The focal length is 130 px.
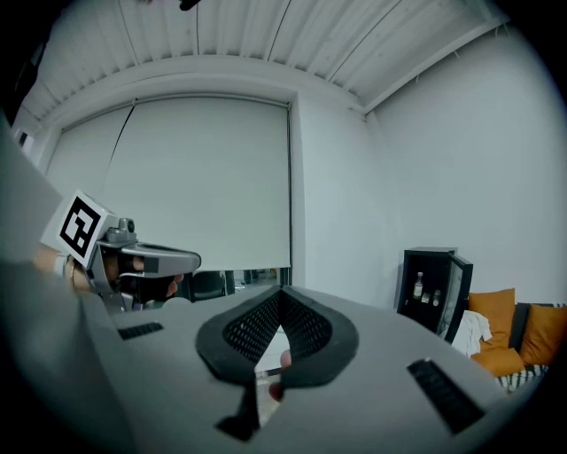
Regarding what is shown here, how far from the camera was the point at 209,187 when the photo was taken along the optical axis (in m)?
0.90

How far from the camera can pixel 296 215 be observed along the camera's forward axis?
3.380 ft

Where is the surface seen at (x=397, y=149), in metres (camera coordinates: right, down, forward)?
(1.233, -0.786, 1.072)

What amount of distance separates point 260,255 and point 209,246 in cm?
37.4

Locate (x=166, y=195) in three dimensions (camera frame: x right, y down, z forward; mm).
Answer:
(-854, -197, 792)

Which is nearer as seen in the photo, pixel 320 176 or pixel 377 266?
pixel 320 176

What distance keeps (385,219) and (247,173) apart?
144.1 centimetres

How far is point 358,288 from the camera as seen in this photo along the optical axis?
41.08 inches

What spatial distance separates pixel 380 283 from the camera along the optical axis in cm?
116.2

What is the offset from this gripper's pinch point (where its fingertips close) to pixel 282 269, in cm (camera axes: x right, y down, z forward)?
(-0.1, 36.2, 103.5)

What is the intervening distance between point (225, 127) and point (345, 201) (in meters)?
1.22

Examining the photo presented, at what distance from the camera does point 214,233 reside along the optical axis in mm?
890

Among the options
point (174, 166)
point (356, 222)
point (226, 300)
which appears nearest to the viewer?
point (226, 300)

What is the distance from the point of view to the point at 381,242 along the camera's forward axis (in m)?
1.20

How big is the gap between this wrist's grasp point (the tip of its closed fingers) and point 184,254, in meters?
0.13

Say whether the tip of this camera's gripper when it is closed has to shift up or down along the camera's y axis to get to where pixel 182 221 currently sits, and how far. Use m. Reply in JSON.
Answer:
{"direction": "up", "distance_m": 0.060}

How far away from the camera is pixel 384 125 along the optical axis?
1.17 metres

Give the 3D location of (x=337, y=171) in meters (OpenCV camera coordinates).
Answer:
(0.473, -0.436, 1.063)

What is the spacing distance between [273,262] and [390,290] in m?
1.24

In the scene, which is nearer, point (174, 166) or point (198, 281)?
point (174, 166)

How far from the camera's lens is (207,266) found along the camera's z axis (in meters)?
0.85

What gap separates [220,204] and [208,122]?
30.31 inches

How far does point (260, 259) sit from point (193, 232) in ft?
1.73

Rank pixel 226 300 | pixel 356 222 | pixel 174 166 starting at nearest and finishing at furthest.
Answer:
pixel 226 300 → pixel 174 166 → pixel 356 222

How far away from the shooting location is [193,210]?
853 millimetres

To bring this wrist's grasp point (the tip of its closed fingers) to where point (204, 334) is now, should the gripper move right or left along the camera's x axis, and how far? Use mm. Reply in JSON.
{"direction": "left", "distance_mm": 26}

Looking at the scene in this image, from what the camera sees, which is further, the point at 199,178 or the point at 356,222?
the point at 356,222
